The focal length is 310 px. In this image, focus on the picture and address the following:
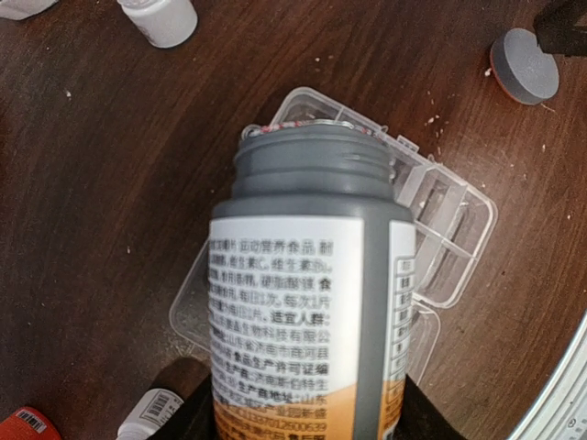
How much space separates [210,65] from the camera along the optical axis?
0.498ft

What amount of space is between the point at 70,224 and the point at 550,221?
0.315 metres

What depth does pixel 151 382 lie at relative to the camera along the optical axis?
16.2 centimetres

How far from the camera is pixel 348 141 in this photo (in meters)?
0.062

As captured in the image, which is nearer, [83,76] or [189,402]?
[189,402]

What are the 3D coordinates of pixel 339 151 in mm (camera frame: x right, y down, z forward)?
(8, -16, 61)

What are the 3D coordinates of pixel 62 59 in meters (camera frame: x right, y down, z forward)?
(-0.164, -0.117, 0.146)

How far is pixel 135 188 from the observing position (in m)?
0.155

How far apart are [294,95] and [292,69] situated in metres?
0.025

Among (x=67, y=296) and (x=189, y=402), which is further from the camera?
(x=67, y=296)

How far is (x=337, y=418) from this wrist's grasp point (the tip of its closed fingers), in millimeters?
44

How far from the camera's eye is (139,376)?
16.2 centimetres

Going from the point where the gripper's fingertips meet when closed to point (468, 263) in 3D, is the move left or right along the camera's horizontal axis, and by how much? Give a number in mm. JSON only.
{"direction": "right", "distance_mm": 96}

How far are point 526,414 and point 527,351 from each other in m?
0.068

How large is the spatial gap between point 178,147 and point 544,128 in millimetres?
238

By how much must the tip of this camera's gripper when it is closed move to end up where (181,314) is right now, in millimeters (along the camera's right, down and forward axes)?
(-69, -5, 67)

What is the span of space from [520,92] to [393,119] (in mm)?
92

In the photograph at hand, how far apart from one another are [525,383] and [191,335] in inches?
9.51

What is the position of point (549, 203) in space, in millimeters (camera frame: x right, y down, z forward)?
(171, -18, 165)

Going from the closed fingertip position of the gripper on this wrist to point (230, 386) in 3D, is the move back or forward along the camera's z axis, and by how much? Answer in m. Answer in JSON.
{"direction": "back", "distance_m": 0.034}

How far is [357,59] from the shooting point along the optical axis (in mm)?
155

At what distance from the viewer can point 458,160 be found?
0.161 meters

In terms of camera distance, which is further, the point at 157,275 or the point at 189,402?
the point at 157,275

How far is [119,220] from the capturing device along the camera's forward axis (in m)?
0.155

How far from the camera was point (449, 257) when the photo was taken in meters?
0.163
